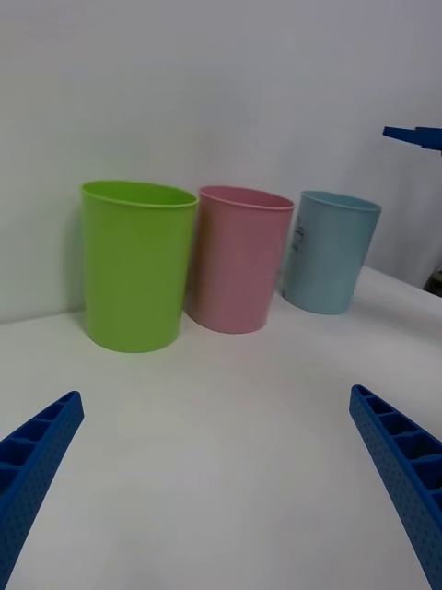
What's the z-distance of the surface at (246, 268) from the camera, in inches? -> 21.8 in
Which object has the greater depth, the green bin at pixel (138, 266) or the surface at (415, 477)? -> The green bin at pixel (138, 266)
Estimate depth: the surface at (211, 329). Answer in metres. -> 0.606 m
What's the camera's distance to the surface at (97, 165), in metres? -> 0.519 m
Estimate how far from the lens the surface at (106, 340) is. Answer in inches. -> 20.2 in
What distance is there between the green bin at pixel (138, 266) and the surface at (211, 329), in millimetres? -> 196 mm
